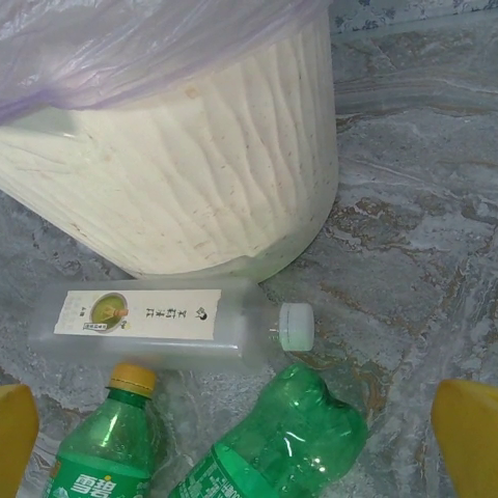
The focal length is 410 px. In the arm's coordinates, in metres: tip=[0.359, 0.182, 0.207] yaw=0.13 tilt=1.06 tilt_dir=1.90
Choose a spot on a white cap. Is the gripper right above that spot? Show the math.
White cap: pixel (295, 325)
Where the gripper would land: (329, 462)
Error right in the image ~ -0.009 m
Error up in the image ~ 0.075 m
Image right, in the arm's axes = (cos(yaw), sin(yaw)) = (cos(0.13), sin(0.13)) = (0.992, 0.130)
Image up, in the arm's axes = (-sin(yaw), cos(yaw)) = (-0.130, 0.992)
Move = error right * image right + error up * image up = -0.009 * (0.992, 0.130) + 0.075 * (-0.130, 0.992) = (-0.019, 0.073) m
Goal = tip + move = (0.359, 0.182) + (-0.019, 0.073) = (0.340, 0.255) m
Distance to move = sqrt((-0.019)**2 + 0.073**2) = 0.075 m
Lined up (within 0.02 m)? 0.075 >= 0.02, so no
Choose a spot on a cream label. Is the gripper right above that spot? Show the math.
Cream label: pixel (138, 311)
Where the gripper would land: (329, 462)
Error right in the image ~ -0.110 m
Error up in the image ~ 0.093 m
Image right, in the arm's axes = (cos(yaw), sin(yaw)) = (cos(0.13), sin(0.13)) = (0.992, 0.130)
Image up, in the arm's axes = (-sin(yaw), cos(yaw)) = (-0.130, 0.992)
Move = error right * image right + error up * image up = -0.110 * (0.992, 0.130) + 0.093 * (-0.130, 0.992) = (-0.121, 0.078) m
Goal = tip + move = (0.359, 0.182) + (-0.121, 0.078) = (0.238, 0.260) m
Distance to move = sqrt((-0.121)**2 + 0.078**2) = 0.144 m
Lined up (within 0.02 m)? 0.144 >= 0.02, so no
